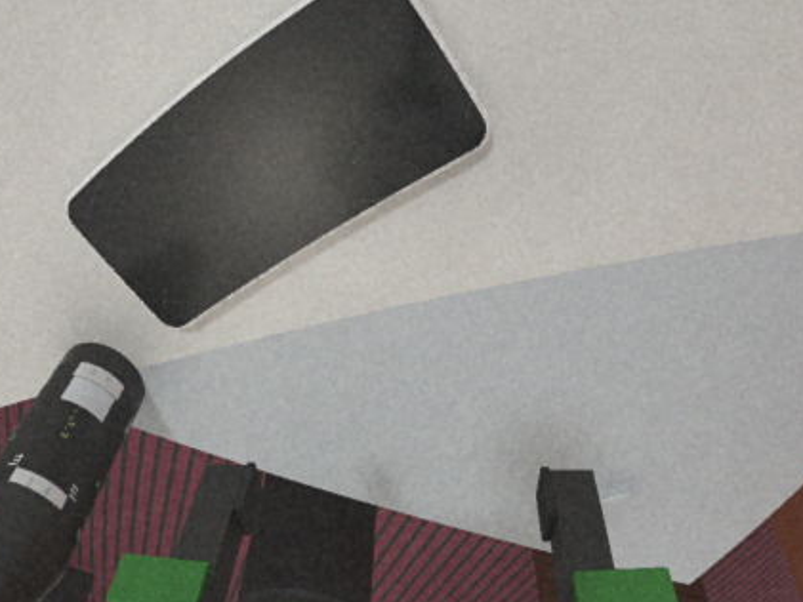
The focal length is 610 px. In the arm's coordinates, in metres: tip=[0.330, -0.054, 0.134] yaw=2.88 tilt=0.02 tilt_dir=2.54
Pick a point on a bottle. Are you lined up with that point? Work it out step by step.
Bottle: at (39, 500)
Where the gripper would land: (407, 261)
Error right in the picture ≈ -0.134 m
Error up in the picture ≈ -0.041 m
Picture right, in the arm's axes = (cos(yaw), sin(yaw)) = (cos(2.88), sin(2.88)) = (-0.966, 0.259)
Picture up, in the arm's axes = (-sin(yaw), cos(yaw)) = (-0.259, -0.966)
Move = error right × picture right + error up × picture up = -0.134 × (-0.966, 0.259) + (-0.041) × (-0.259, -0.966) = (0.140, 0.005) m
Target = tip + move = (0.330, -0.054) + (0.140, 0.005) = (0.470, -0.049) m
Length of the move = √(0.140² + 0.005²) = 0.140 m
Lined up (within 0.02 m)? 0.140 ≥ 0.02, so no
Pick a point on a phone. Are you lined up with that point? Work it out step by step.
Phone: at (281, 147)
Where the gripper would land: (407, 261)
Error right in the picture ≈ -0.043 m
Error up in the picture ≈ 0.051 m
Picture right, in the arm's axes = (cos(yaw), sin(yaw)) = (cos(2.88), sin(2.88)) = (-0.966, 0.259)
Picture up, in the arm's axes = (-sin(yaw), cos(yaw)) = (-0.259, -0.966)
Move = error right × picture right + error up × picture up = -0.043 × (-0.966, 0.259) + 0.051 × (-0.259, -0.966) = (0.028, -0.060) m
Target = tip + move = (0.330, -0.054) + (0.028, -0.060) = (0.358, -0.114) m
Length of the move = √(0.028² + (-0.060)²) = 0.066 m
Lined up (within 0.02 m)? 0.066 ≥ 0.02, so no
